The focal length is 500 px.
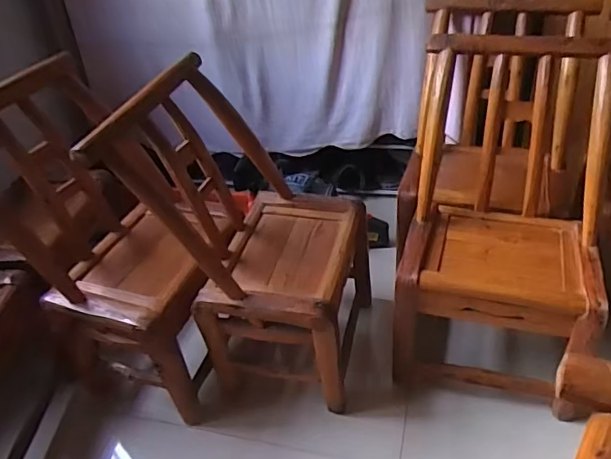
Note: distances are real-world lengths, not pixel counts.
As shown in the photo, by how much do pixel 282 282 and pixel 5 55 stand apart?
1240 millimetres

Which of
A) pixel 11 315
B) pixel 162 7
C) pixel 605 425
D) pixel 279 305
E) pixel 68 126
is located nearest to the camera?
pixel 605 425

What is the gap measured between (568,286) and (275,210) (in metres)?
0.63

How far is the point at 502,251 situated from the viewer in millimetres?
972

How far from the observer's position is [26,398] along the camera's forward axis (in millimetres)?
1023

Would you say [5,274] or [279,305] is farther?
[5,274]

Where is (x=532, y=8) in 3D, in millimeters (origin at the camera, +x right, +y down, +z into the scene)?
(513, -499, 1110)

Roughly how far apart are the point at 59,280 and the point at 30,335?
129mm

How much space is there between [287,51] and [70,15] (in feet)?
2.21

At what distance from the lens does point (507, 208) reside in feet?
3.56

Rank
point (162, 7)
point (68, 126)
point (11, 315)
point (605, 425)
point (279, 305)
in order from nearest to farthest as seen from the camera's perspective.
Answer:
1. point (605, 425)
2. point (279, 305)
3. point (11, 315)
4. point (68, 126)
5. point (162, 7)

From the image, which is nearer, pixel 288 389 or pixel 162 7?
pixel 288 389

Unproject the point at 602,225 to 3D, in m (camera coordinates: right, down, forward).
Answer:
(0.631, -0.010, 1.035)

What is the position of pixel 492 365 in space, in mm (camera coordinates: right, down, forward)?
(430, 312, 1132)

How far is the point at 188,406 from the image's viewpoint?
106.1cm

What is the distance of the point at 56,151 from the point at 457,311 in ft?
2.91

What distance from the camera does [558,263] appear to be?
918mm

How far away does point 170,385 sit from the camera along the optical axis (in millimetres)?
1019

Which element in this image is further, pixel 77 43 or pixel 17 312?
pixel 77 43

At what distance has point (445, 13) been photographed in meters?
1.19

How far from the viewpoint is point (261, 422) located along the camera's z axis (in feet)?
3.57

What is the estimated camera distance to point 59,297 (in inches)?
39.54

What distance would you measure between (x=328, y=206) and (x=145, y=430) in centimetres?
63.8
